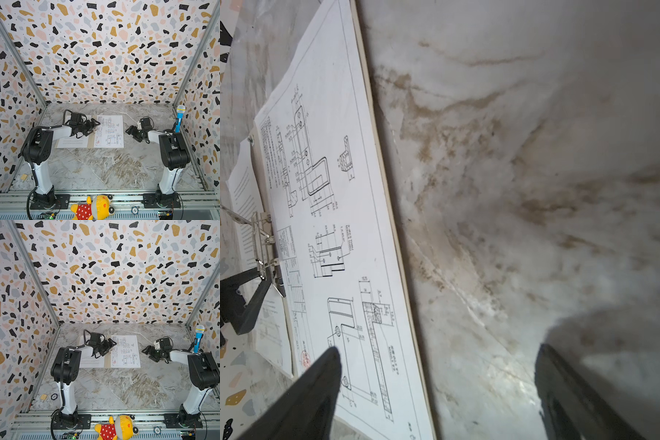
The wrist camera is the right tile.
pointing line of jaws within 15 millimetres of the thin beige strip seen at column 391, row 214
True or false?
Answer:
False.
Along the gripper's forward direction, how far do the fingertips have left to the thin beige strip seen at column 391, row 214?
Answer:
6.8 centimetres.
